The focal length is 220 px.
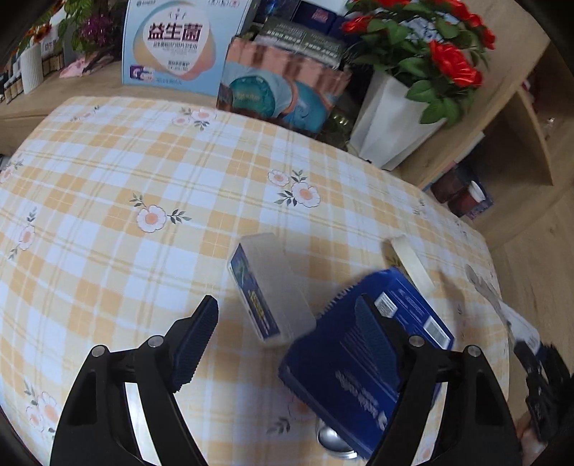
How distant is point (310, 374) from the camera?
11.9cm

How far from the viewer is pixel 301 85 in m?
0.278

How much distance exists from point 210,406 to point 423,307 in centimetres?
21.1

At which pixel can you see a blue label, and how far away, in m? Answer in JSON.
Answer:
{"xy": [257, 298], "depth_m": 0.142}

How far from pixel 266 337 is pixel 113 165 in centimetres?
24.4

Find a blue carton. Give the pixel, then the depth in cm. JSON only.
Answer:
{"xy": [362, 362], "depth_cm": 13.2}

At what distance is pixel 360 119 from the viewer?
38.4 centimetres

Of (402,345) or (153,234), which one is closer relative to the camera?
(402,345)

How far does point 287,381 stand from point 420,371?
99mm

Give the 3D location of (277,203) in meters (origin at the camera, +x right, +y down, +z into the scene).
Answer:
(-0.008, -0.038, 0.242)

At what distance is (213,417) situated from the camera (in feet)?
0.392

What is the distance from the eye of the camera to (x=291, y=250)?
21.9 centimetres

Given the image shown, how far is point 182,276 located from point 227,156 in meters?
0.157

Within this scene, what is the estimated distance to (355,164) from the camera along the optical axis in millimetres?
349

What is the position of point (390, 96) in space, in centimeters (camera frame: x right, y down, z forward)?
(18.1, -24.2, 29.0)

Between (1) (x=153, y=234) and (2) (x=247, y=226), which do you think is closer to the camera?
(1) (x=153, y=234)

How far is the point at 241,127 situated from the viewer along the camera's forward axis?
0.958ft

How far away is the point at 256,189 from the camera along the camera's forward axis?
0.793ft

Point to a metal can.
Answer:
[332,441]

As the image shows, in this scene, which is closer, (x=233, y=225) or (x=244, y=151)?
(x=233, y=225)
